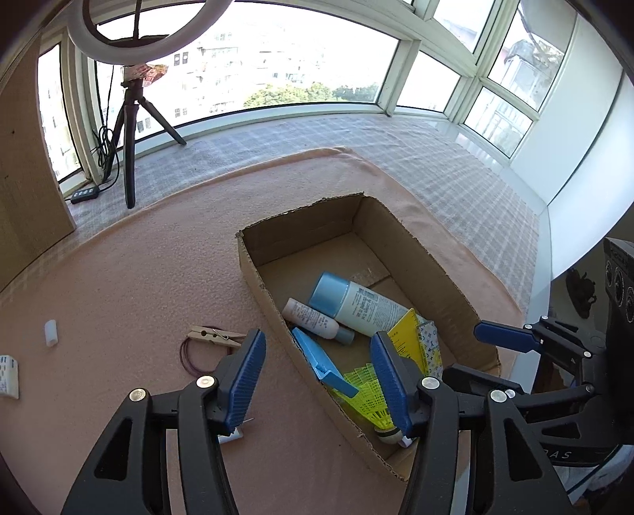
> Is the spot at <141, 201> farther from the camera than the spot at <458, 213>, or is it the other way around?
spot at <458, 213>
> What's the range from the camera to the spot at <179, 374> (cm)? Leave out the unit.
19
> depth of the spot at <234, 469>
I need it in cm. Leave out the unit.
15
